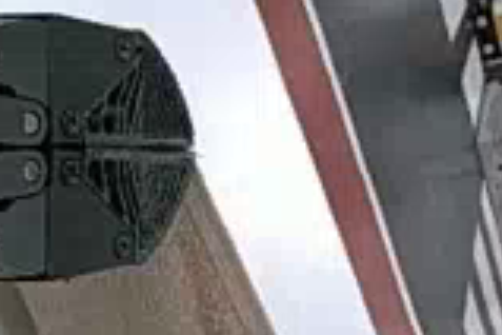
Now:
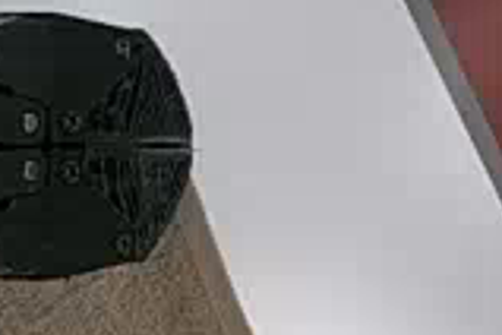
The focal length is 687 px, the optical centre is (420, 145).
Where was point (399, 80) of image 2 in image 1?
[272, 119]
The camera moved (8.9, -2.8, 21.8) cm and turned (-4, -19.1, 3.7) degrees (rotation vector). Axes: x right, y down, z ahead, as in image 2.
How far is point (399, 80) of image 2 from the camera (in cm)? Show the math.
In image 1: (272, 119)
Lens distortion: small
With the camera's turn undone = (272, 119) rotated by (4, 19.1, -3.7) degrees = (501, 73)
Parallax in x = 501 - 399 = 102 px
Pixels from centre = 501 - 420 = 81 px
Depth = (focal length * move right - pixels from centre * move ahead) / parallax = (687 * 8.9 - 81 * 21.8) / 102 = (6114.3 - 1765.8) / 102 = 4348.5 / 102 = 42.6 cm
